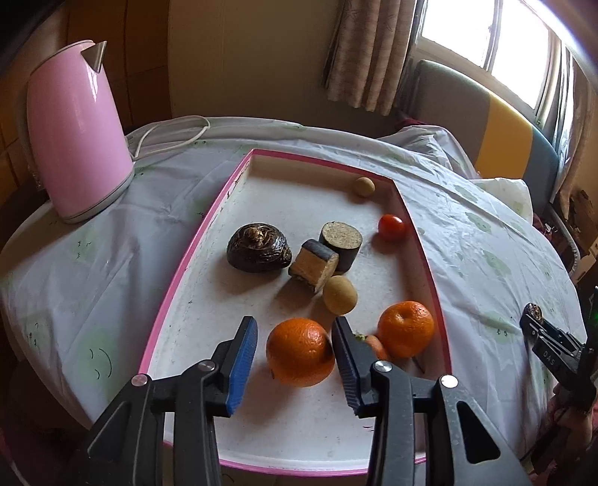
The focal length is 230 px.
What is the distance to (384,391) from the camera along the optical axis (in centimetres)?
6.4

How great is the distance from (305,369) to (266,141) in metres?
0.354

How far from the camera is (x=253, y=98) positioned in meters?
1.070

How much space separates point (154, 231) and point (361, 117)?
1.192 meters

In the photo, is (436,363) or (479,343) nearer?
(436,363)

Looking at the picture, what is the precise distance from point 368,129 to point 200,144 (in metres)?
1.035

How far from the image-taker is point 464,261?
23.4 centimetres

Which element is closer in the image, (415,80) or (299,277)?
(299,277)

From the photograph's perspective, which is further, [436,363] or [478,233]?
[478,233]

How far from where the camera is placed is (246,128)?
13.96 inches

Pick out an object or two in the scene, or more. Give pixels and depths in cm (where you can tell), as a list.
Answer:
- red tomato (391, 226): 21.3 cm
- pink-rimmed tray (194, 247): 15.5 cm
- dark water chestnut (259, 248)
- carrot (378, 346)
- pink kettle (75, 127)
- orange (300, 356): 9.6 cm

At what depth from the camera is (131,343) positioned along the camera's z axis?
0.423ft

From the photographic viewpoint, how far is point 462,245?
0.832 feet

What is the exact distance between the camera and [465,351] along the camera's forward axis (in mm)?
153

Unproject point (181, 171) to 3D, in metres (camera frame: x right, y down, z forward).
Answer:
(-0.154, -0.122, 0.270)

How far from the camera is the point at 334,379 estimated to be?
133 millimetres

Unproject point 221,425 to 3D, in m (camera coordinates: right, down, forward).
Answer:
(-0.043, 0.097, 0.104)

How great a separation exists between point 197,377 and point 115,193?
11.21 inches
